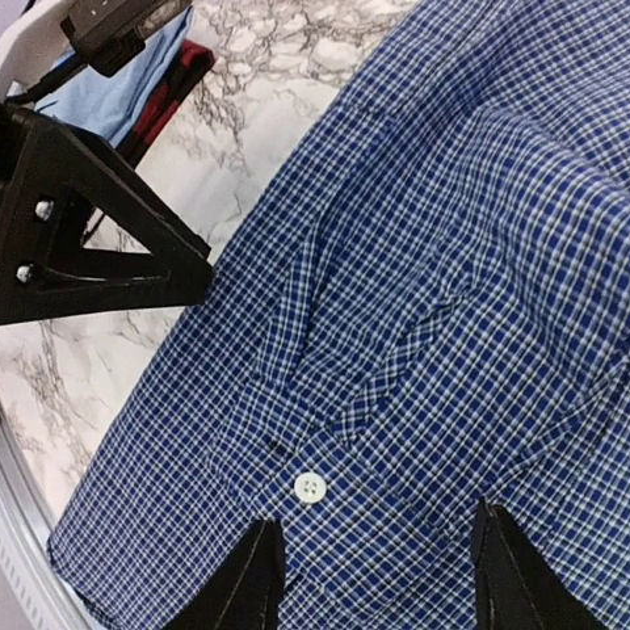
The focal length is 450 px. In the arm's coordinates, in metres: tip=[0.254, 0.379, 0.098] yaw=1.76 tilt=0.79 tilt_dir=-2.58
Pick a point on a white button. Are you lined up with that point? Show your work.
White button: at (310, 486)
Where the gripper would land if it went straight down: (435, 495)
Gap right in the picture ≈ -0.048 m
Gap up in the picture ≈ 0.003 m
Picture right, in the arm's axes = (cos(yaw), sin(yaw)) = (cos(1.76), sin(1.76)) = (-0.188, 0.982)
Picture up, in the arm's axes = (-sin(yaw), cos(yaw)) = (-0.982, -0.188)
Move = gap right × picture right + gap up × picture up = -0.048 × (-0.188, 0.982) + 0.003 × (-0.982, -0.188) = (0.006, -0.048) m
Goal = tip + move = (0.254, 0.379) + (0.006, -0.048) = (0.260, 0.331) m
Distance to move = √(0.006² + (-0.048)²) = 0.048 m
Lined up (within 0.02 m)? 0.048 ≥ 0.02, so no
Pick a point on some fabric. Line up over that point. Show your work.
Fabric: at (505, 288)
Where the gripper would land if it went straight down: (435, 495)
Gap right in the picture ≈ 0.032 m
Gap up in the picture ≈ 0.077 m
Picture right, in the arm's axes = (cos(yaw), sin(yaw)) = (cos(1.76), sin(1.76)) = (-0.188, 0.982)
Picture up, in the arm's axes = (-sin(yaw), cos(yaw)) = (-0.982, -0.188)
Move = gap right × picture right + gap up × picture up = 0.032 × (-0.188, 0.982) + 0.077 × (-0.982, -0.188) = (-0.082, 0.017) m
Goal = tip + move = (0.254, 0.379) + (-0.082, 0.017) = (0.172, 0.396) m
Distance to move = √((-0.082)² + 0.017²) = 0.084 m
Lined up to begin with (within 0.02 m)? 0.084 ≥ 0.02, so no
